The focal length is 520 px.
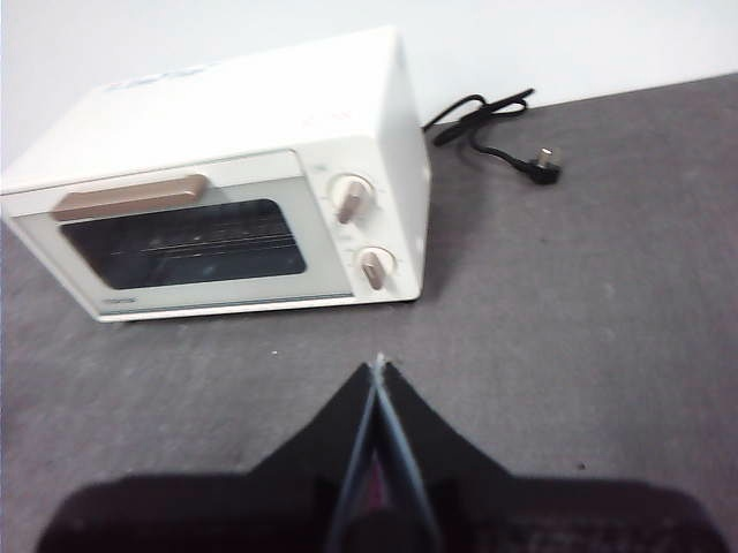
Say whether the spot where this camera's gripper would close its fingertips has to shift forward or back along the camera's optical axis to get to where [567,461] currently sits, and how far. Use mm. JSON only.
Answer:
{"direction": "forward", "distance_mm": 240}

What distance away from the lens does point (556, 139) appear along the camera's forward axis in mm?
667

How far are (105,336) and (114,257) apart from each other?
4.81 inches

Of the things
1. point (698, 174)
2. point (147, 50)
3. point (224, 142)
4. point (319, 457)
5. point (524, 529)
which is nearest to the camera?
point (524, 529)

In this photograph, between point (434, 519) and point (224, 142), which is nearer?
point (434, 519)

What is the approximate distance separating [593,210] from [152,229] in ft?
1.47

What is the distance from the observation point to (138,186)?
42.2cm

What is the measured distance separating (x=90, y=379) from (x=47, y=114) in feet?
1.62

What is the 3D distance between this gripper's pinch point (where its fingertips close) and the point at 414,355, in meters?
0.34

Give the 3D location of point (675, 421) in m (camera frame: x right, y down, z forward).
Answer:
(0.214, 0.106, 0.377)

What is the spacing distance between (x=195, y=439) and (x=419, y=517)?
0.43 m

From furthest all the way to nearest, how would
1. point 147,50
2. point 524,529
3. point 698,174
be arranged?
point 147,50 → point 698,174 → point 524,529

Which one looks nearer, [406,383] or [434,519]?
[434,519]

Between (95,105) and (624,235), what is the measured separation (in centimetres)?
55.9

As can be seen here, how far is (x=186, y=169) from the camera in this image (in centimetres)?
41.1

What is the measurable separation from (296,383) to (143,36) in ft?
1.79

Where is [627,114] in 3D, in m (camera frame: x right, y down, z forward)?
(0.319, -0.205, 0.668)

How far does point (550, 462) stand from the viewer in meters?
0.38

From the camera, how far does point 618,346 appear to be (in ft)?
1.42

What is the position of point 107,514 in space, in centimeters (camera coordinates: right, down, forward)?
(-2.7, 2.4, 5.2)

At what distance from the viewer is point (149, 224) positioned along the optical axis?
0.49 metres

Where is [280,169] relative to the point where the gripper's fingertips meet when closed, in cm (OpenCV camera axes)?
(-7.5, -10.7, 26.7)

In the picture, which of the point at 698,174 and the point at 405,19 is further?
the point at 405,19

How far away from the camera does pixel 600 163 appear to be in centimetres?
61.0

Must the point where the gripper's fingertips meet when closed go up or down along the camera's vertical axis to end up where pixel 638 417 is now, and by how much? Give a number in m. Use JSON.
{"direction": "down", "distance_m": 0.080}

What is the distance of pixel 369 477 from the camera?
12.0 centimetres

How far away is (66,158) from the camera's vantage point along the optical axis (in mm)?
464
